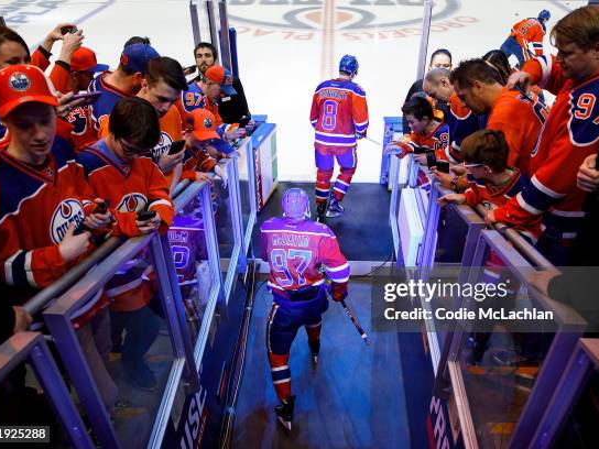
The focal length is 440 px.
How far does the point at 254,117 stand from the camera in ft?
16.4

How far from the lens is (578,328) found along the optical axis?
3.03 feet

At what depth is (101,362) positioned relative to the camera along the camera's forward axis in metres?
1.52

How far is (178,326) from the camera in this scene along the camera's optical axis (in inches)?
69.1

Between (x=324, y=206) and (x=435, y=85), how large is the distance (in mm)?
1686

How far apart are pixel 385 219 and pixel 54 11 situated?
42.2 feet

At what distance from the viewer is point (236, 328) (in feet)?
9.52

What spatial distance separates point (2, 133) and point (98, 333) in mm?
965

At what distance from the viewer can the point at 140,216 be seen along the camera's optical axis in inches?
55.4

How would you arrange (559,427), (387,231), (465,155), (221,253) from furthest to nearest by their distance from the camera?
(387,231)
(221,253)
(465,155)
(559,427)

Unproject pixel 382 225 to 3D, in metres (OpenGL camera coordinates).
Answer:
(0.81, -0.01, -4.22)

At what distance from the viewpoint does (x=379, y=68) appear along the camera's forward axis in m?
8.63

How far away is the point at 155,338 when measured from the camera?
6.07 feet

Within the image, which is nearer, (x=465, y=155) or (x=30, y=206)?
(x=30, y=206)

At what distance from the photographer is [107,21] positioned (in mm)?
11475

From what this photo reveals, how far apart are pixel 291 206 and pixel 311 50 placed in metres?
8.67

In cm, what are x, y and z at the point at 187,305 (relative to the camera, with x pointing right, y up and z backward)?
(-57, -42, -225)

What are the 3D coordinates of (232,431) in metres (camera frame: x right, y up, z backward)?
(-0.38, -1.19, -2.50)

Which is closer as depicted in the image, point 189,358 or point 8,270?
point 8,270

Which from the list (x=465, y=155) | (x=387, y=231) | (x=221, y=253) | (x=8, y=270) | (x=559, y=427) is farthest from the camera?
(x=387, y=231)

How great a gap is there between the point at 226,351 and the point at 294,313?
1.75 feet

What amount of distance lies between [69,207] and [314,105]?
10.1ft

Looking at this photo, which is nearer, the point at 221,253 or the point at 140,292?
the point at 140,292
